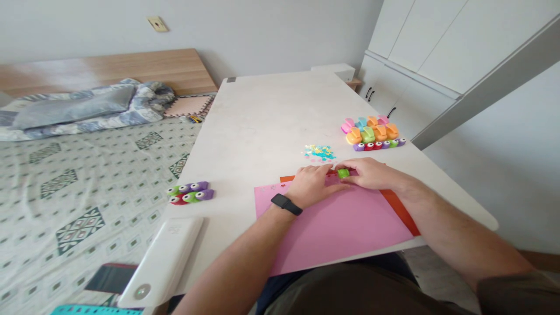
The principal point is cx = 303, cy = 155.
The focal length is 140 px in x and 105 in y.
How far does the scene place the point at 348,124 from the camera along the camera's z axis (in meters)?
0.463

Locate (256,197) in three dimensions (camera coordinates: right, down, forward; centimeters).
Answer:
(-11.3, 13.6, 32.9)

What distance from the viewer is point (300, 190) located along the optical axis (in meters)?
0.266

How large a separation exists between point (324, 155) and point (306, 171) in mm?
142

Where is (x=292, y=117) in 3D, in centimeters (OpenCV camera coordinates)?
(-4.6, -20.4, 55.3)

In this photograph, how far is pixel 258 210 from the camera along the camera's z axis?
311 millimetres

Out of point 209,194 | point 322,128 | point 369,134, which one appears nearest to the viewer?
point 209,194

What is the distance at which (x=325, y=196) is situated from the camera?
0.279 meters

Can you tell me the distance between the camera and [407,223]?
0.283 metres

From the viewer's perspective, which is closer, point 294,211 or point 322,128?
point 294,211

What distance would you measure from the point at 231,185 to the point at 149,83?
151.7 cm

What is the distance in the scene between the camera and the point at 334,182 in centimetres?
34.5

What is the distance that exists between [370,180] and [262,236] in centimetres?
22.6

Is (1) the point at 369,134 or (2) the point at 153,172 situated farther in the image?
(2) the point at 153,172

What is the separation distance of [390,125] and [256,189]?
46.9cm

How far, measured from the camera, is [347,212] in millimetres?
301

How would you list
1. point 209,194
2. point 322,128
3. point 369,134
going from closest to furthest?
1. point 209,194
2. point 369,134
3. point 322,128

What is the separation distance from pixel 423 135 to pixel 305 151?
65.29 inches

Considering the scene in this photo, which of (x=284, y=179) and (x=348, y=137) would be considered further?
(x=348, y=137)

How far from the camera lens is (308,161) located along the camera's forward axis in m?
0.403

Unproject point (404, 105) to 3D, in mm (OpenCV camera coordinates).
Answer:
(730, -480, 987)

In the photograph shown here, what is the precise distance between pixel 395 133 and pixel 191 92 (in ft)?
5.922

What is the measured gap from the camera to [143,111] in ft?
3.371
